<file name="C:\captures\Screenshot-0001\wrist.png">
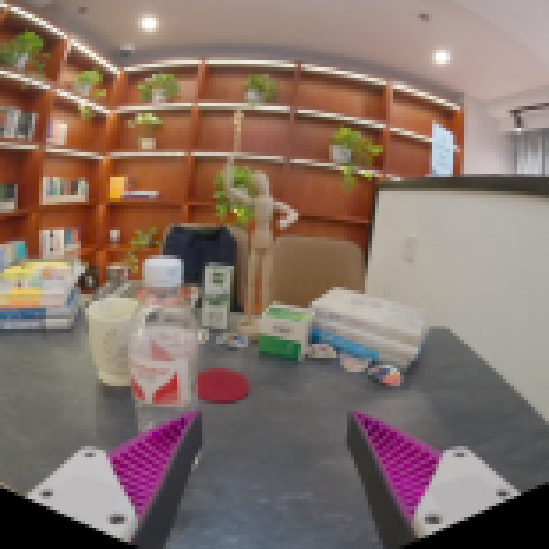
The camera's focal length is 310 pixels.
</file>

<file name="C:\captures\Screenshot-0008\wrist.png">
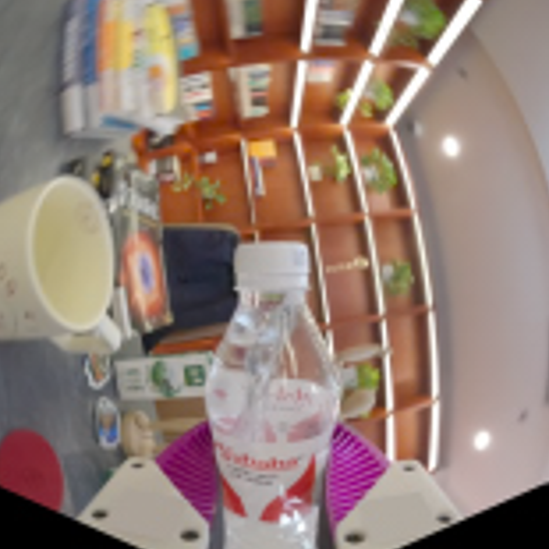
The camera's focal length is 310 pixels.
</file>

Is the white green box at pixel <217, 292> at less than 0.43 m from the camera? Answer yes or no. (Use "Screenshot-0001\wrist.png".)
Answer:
No.
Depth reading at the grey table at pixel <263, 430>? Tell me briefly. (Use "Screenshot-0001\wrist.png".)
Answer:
About 0.349 m.
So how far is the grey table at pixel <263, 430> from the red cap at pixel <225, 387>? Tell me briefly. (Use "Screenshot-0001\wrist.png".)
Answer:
Roughly 0.104 m in a straight line.
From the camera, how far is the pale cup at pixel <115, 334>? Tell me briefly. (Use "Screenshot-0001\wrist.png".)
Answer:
About 0.366 m from the camera.
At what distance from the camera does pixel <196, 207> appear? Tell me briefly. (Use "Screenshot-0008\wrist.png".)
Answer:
Around 2.310 m.
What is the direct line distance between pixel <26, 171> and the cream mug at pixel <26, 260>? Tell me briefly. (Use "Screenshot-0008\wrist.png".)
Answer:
They're about 0.189 m apart.
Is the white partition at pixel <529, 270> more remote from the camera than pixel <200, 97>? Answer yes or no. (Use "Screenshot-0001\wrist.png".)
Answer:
No.
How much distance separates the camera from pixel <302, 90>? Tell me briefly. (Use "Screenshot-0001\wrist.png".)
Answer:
The depth is 2.320 m.
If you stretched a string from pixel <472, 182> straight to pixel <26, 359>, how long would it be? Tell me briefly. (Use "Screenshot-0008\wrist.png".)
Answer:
Around 2.319 m, point to point.
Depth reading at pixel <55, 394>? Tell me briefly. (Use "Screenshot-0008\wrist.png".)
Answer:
0.212 m.
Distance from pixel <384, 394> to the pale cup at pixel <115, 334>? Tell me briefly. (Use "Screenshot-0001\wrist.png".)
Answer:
About 0.406 m, straight-line.
